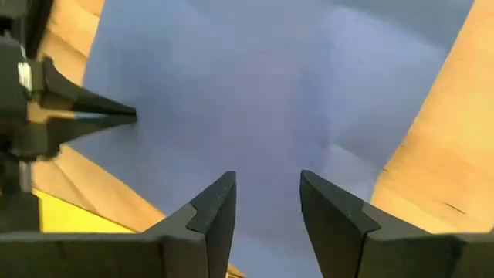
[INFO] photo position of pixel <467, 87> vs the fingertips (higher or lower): higher
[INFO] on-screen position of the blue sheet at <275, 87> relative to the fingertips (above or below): above
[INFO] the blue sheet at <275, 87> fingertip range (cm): 9.1
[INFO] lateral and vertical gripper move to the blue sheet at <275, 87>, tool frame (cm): right by 0.8, up by 2.8
